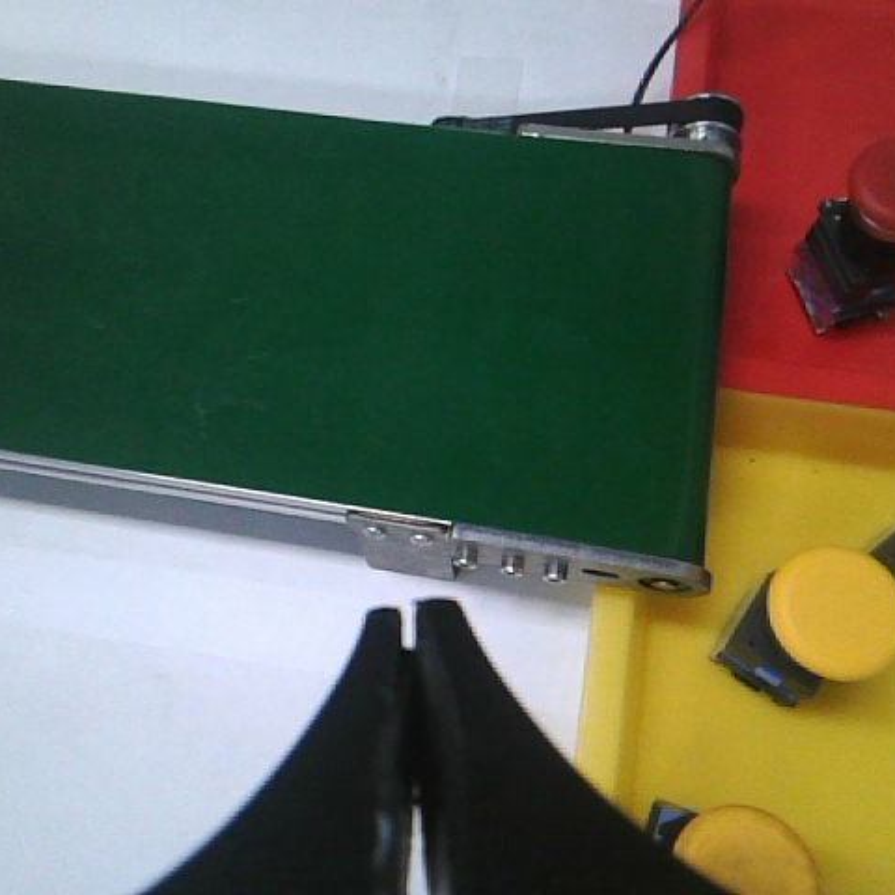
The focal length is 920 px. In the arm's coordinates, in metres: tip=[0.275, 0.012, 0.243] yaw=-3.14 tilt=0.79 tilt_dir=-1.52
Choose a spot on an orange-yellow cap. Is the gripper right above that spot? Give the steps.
Orange-yellow cap: pixel (741, 847)
Spot straight below the gripper: (465, 790)
Error right in the image ~ 0.073 m
Error up in the image ~ -0.019 m
Image right, in the arm's axes = (cos(yaw), sin(yaw)) = (cos(-3.14), sin(-3.14)) = (-1.000, -0.002)
Image up, in the arm's axes = (-sin(yaw), cos(yaw)) = (0.002, -1.000)
Move = error right * image right + error up * image up = 0.073 * (-1.000, -0.002) + (-0.019) * (0.002, -1.000) = (-0.073, 0.019) m
Goal = tip + move = (0.275, 0.012) + (-0.073, 0.019) = (0.202, 0.031) m
Distance to move = sqrt((-0.073)**2 + 0.019**2) = 0.075 m
Lined up (within 0.02 m)? 0.075 >= 0.02, so no
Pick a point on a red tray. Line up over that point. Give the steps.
Red tray: pixel (828, 79)
Spot straight below the gripper: (465, 790)
Error right in the image ~ 0.175 m
Error up in the image ~ 0.295 m
Image right, in the arm's axes = (cos(yaw), sin(yaw)) = (cos(-3.14), sin(-3.14)) = (-1.000, -0.002)
Image up, in the arm's axes = (-sin(yaw), cos(yaw)) = (0.002, -1.000)
Move = error right * image right + error up * image up = 0.175 * (-1.000, -0.002) + 0.295 * (0.002, -1.000) = (-0.174, -0.295) m
Goal = tip + move = (0.275, 0.012) + (-0.174, -0.295) = (0.101, -0.283) m
Distance to move = sqrt((-0.174)**2 + (-0.295)**2) = 0.342 m
Lined up to begin with (within 0.02 m)? 0.342 >= 0.02, so no
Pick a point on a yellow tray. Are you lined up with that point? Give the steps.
Yellow tray: pixel (886, 769)
Spot straight below the gripper: (465, 790)
Error right in the image ~ 0.143 m
Error up in the image ~ 0.005 m
Image right, in the arm's axes = (cos(yaw), sin(yaw)) = (cos(-3.14), sin(-3.14)) = (-1.000, -0.002)
Image up, in the arm's axes = (-sin(yaw), cos(yaw)) = (0.002, -1.000)
Move = error right * image right + error up * image up = 0.143 * (-1.000, -0.002) + 0.005 * (0.002, -1.000) = (-0.143, -0.005) m
Goal = tip + move = (0.275, 0.012) + (-0.143, -0.005) = (0.132, 0.007) m
Distance to move = sqrt((-0.143)**2 + (-0.005)**2) = 0.143 m
Lined up (within 0.02 m)? 0.143 >= 0.02, so no
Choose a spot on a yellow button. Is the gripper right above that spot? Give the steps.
Yellow button: pixel (836, 605)
Spot straight below the gripper: (465, 790)
Error right in the image ~ 0.109 m
Error up in the image ~ 0.043 m
Image right, in the arm's axes = (cos(yaw), sin(yaw)) = (cos(-3.14), sin(-3.14)) = (-1.000, -0.002)
Image up, in the arm's axes = (-sin(yaw), cos(yaw)) = (0.002, -1.000)
Move = error right * image right + error up * image up = 0.109 * (-1.000, -0.002) + 0.043 * (0.002, -1.000) = (-0.109, -0.043) m
Goal = tip + move = (0.275, 0.012) + (-0.109, -0.043) = (0.166, -0.031) m
Distance to move = sqrt((-0.109)**2 + (-0.043)**2) = 0.117 m
Lined up (within 0.02 m)? 0.117 >= 0.02, so no
